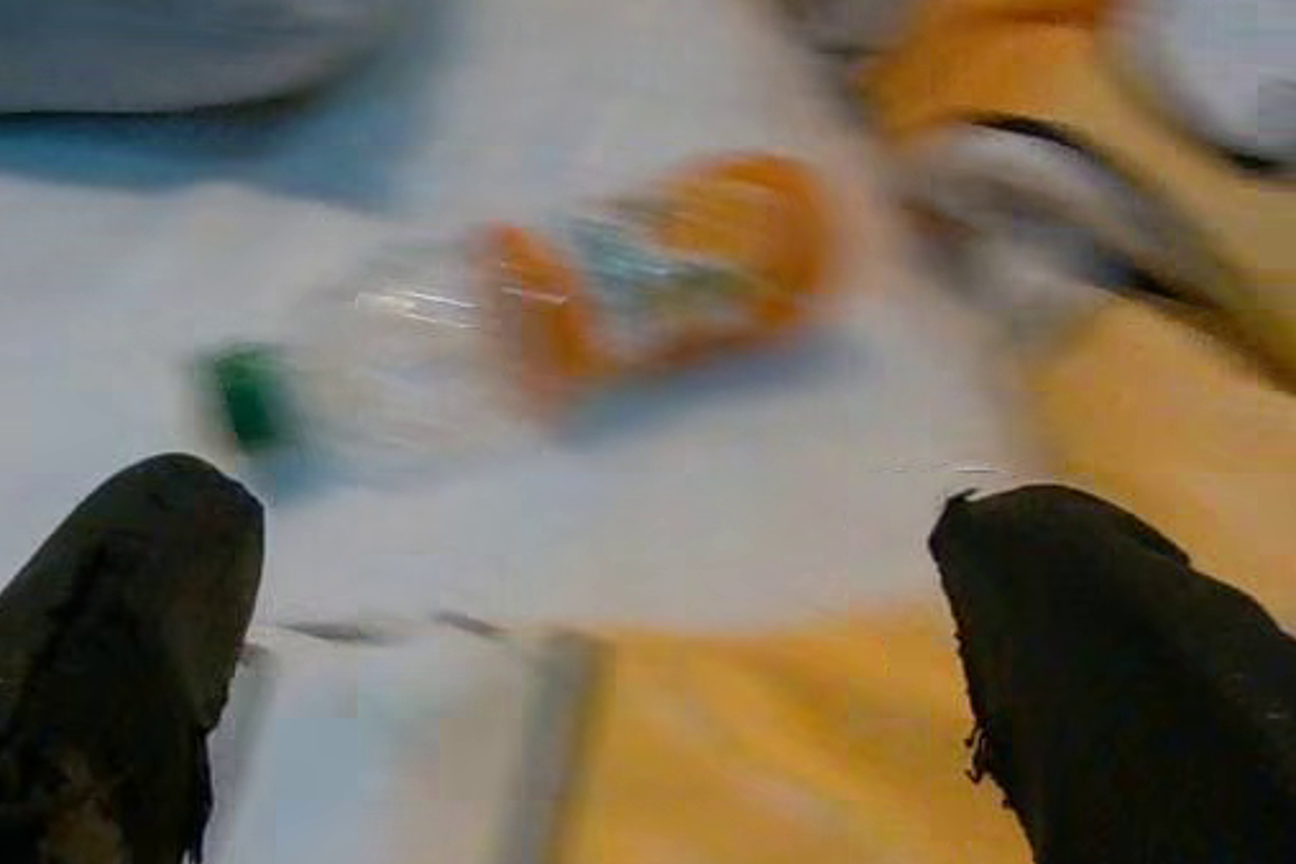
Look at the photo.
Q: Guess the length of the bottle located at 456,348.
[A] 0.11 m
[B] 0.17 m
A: [B]
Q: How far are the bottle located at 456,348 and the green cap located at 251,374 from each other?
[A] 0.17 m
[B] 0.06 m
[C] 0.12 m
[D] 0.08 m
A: [B]
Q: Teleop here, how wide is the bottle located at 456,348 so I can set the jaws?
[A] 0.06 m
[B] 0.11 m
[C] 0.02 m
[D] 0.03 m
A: [A]
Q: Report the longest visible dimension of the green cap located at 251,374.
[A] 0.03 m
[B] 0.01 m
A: [A]
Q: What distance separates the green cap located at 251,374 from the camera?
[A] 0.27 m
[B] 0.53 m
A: [A]
